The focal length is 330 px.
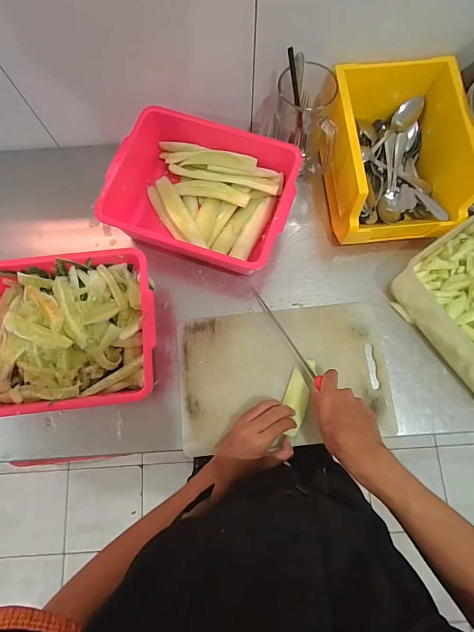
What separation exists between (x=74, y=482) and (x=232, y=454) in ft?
3.962

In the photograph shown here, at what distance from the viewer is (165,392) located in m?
0.569

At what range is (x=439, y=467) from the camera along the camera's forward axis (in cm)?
134.6

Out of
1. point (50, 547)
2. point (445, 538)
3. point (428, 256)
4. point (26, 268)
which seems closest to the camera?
point (445, 538)

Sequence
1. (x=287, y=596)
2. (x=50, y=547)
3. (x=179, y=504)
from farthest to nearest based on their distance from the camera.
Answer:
1. (x=50, y=547)
2. (x=179, y=504)
3. (x=287, y=596)

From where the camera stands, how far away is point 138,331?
1.649 feet

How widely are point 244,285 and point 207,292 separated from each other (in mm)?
70

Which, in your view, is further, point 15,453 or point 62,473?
point 62,473

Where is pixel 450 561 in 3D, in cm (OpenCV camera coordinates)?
(21.5, 24.7, 32.9)

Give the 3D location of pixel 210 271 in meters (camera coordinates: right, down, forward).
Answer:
(-0.050, -0.084, 0.618)

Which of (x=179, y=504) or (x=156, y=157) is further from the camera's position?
(x=156, y=157)

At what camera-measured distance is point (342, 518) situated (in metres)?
0.345

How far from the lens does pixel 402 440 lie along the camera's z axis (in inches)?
51.80

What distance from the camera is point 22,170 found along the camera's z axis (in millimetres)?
929

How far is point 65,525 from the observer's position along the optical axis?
1.333m

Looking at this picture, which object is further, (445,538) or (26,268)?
(26,268)

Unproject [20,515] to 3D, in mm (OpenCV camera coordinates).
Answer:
(-899, 826, 1357)

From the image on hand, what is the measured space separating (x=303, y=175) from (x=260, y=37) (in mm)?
232

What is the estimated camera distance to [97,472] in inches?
54.94

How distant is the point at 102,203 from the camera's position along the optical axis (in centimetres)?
54.0

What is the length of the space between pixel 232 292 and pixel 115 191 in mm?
268

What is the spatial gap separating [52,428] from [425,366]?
652 mm

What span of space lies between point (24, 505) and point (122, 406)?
1.226m
